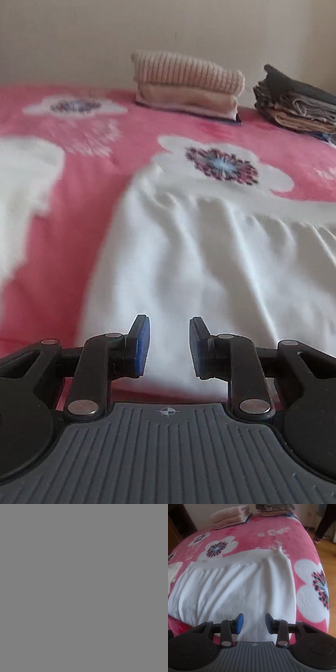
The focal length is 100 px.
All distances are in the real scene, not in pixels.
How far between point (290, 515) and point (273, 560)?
54.7 centimetres

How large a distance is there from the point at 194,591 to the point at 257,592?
9.39 inches

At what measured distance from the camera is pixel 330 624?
0.514 m

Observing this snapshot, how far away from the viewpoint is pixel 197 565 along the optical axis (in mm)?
380

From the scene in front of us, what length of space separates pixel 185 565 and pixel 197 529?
1.719 meters

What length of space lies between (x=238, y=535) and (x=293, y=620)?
1.590 feet

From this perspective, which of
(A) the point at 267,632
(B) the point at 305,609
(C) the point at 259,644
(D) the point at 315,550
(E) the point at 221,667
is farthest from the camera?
(D) the point at 315,550

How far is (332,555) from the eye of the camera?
84.2 centimetres

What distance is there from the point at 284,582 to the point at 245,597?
9.7 cm

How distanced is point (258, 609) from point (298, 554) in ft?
0.765

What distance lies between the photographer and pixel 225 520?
22.09 inches

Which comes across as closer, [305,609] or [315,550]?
[305,609]

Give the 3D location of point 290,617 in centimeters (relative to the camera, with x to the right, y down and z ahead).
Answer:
(7.7, 5.9, 17.7)

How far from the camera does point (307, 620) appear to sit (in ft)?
0.605

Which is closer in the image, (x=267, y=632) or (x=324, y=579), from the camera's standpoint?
(x=267, y=632)

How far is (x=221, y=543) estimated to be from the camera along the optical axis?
466 mm

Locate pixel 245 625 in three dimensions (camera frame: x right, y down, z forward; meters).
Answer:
(-0.013, 0.076, 0.186)

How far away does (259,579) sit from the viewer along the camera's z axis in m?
0.245

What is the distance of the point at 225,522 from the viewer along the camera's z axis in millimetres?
575

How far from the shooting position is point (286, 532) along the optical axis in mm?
374

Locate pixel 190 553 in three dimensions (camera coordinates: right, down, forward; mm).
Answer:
(-409, -234, 520)

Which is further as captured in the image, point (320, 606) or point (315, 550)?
point (315, 550)

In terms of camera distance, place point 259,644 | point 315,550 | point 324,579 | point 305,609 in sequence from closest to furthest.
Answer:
point 259,644
point 305,609
point 324,579
point 315,550
